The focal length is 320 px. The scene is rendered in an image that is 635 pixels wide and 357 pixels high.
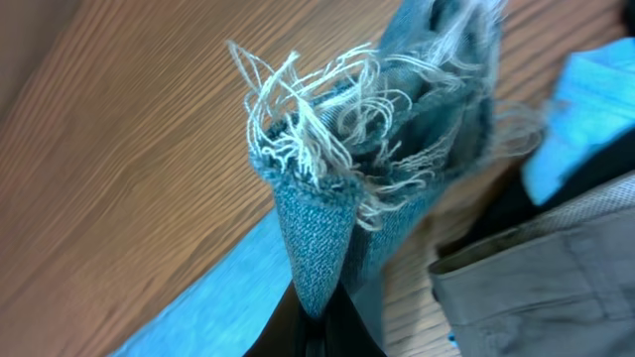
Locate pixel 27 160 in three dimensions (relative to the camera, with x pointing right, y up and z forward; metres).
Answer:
(-0.325, 0.019, 0.360)

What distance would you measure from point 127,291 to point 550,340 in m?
0.361

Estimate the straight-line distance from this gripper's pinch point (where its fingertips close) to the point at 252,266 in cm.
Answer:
19.2

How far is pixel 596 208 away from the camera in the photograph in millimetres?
168

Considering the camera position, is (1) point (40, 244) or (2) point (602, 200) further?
(1) point (40, 244)

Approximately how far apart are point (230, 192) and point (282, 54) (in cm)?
11.9

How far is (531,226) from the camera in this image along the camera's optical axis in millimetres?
182

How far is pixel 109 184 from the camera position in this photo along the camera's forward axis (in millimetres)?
321

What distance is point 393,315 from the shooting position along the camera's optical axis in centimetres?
23.7

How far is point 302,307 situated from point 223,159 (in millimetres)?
215

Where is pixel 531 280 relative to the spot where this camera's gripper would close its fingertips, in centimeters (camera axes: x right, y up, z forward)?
(12.1, -2.3, 8.3)

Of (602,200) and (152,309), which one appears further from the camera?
(152,309)

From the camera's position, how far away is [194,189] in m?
0.285

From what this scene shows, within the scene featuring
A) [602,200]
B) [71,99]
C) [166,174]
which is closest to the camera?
[602,200]

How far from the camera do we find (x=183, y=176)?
0.942 ft

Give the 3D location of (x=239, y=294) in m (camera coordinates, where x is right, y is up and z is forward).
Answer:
(-0.066, -0.103, 0.283)

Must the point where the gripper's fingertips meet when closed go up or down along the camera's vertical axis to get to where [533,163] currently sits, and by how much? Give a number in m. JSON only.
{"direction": "up", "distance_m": 0.043}

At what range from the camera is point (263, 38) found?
243 mm

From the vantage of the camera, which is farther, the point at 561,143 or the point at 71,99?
the point at 71,99

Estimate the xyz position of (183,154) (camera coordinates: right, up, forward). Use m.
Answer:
(-0.116, 0.020, 0.284)

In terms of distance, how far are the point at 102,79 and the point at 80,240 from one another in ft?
0.575

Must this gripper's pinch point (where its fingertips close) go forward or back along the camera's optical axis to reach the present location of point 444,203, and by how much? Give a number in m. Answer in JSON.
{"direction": "forward", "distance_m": 0.119}

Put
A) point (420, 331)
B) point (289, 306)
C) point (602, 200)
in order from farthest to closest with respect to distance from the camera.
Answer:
1. point (420, 331)
2. point (602, 200)
3. point (289, 306)

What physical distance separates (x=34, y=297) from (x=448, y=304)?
0.473 metres

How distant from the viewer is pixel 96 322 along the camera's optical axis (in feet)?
1.170

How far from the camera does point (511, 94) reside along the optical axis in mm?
193
